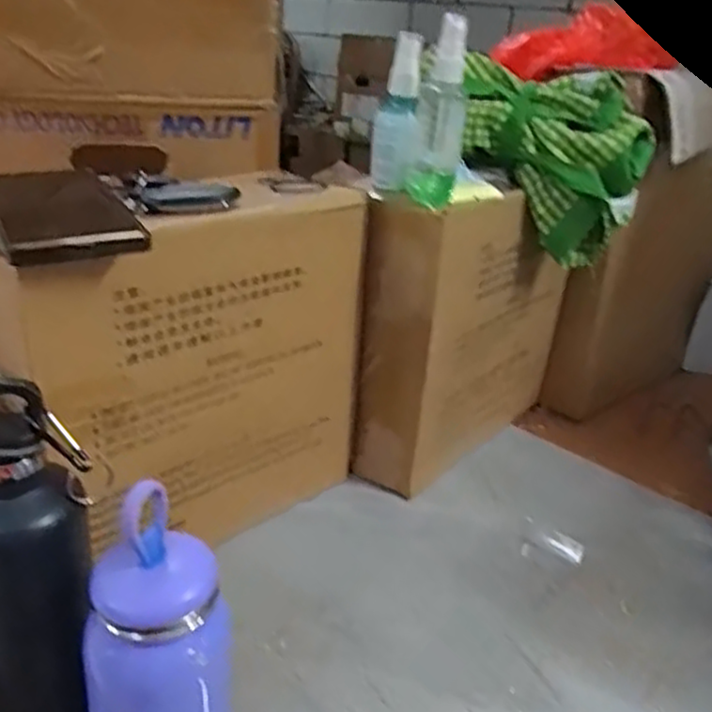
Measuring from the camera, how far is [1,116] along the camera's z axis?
2.173 ft

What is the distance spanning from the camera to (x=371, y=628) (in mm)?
539

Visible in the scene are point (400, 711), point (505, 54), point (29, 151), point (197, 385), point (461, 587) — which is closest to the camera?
point (400, 711)

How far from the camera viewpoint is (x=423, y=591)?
1.895ft

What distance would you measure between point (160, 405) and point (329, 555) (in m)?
0.194

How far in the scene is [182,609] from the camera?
348mm

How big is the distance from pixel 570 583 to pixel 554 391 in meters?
0.332

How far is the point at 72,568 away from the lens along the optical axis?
389mm

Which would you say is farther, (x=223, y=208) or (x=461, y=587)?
(x=461, y=587)

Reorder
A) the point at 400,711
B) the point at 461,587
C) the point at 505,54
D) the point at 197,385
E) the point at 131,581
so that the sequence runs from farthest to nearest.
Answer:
1. the point at 505,54
2. the point at 461,587
3. the point at 197,385
4. the point at 400,711
5. the point at 131,581

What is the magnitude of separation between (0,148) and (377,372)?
0.404 meters

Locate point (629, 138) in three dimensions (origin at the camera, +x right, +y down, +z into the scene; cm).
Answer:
(24.0, -19.0, 63.4)

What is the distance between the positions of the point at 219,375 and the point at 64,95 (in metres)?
0.331

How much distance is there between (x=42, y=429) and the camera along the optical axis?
37.5 centimetres

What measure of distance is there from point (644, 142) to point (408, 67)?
8.75 inches

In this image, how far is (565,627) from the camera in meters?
0.555

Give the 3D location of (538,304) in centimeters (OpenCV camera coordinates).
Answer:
(19.5, -5.5, 77.2)

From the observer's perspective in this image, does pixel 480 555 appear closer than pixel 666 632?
No

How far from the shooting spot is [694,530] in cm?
66.7

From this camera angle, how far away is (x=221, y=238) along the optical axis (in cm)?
49.6

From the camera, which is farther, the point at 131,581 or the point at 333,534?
the point at 333,534

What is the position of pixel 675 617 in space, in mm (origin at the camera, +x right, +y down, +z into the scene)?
(248, 203, 562)

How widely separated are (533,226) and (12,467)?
0.499m
